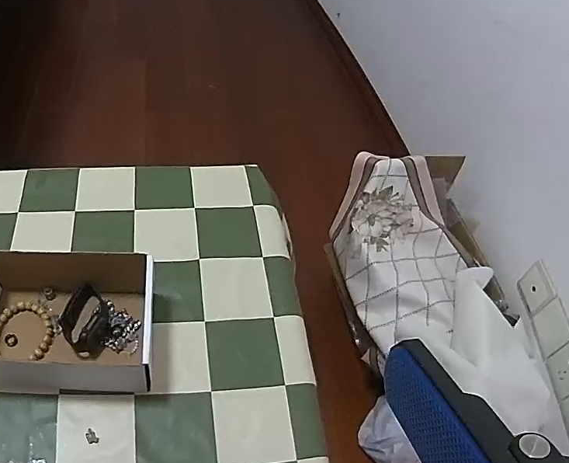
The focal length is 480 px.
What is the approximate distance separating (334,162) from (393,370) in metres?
1.326

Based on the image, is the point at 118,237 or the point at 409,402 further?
the point at 118,237

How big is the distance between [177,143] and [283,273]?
0.890m

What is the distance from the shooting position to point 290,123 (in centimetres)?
149.9

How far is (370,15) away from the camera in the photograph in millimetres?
1499

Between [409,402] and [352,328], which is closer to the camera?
[409,402]

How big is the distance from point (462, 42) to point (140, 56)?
1.128 m

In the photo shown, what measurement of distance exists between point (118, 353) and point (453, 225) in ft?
2.611

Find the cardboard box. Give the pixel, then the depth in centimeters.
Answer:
(64, 374), 38.7 centimeters

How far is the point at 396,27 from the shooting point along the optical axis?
134.8 centimetres

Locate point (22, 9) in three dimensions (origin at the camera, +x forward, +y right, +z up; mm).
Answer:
(1735, -1133, 998)

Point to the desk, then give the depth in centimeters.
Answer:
(251, 424), 44.5 centimeters

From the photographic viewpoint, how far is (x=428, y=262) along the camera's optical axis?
93.7 centimetres

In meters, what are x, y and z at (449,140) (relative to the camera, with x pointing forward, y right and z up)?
(1.154, 0.424, 0.221)

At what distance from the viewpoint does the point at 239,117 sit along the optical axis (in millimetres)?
1469

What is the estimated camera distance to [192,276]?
0.539 m

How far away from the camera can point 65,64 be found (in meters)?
1.516

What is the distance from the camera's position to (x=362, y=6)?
5.106 ft

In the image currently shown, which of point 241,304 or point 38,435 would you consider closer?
point 38,435
